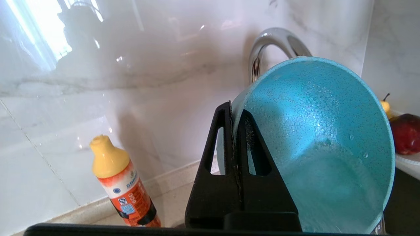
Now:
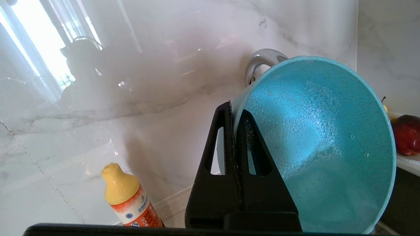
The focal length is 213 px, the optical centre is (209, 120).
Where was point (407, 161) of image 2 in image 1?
[402, 160]
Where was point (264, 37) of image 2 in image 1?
[274, 18]
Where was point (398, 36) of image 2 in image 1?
[413, 30]
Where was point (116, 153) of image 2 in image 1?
[109, 128]
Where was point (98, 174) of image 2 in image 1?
[87, 147]
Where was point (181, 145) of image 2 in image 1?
[176, 124]
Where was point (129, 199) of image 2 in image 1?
[118, 174]
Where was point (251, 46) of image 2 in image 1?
[258, 26]
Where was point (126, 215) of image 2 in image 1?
[114, 190]
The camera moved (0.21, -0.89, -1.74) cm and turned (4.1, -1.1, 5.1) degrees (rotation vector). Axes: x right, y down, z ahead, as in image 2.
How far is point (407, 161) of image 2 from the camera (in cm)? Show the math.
In image 1: (402, 160)
Lens distortion: too large to triangulate
Depth: about 45.7 cm
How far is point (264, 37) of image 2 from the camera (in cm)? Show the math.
In image 1: (274, 18)
Lens distortion: small
With the camera's turn undone = (274, 18) rotated by (-4.1, 1.1, -5.1) degrees = (268, 30)
Parallax in y = 30 - 37 = -7 px, too small to triangulate
Depth: about 48.1 cm
